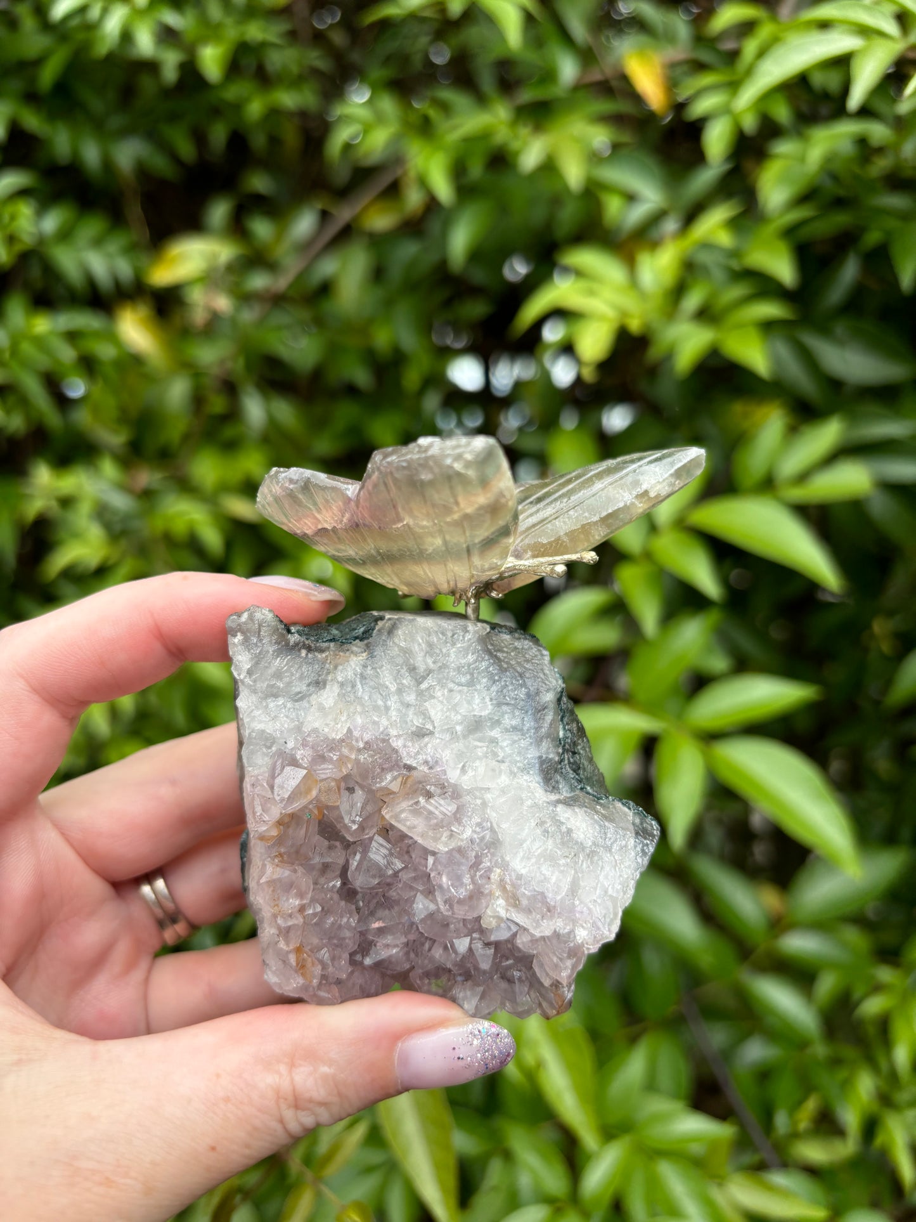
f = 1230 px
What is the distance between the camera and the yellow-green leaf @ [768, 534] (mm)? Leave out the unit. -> 394
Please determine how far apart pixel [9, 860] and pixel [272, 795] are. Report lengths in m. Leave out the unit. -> 0.094
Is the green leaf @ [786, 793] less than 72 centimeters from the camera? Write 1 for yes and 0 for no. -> 1
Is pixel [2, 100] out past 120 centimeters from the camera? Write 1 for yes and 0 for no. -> 0
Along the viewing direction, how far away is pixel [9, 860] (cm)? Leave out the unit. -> 36.2
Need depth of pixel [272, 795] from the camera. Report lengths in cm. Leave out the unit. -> 32.6
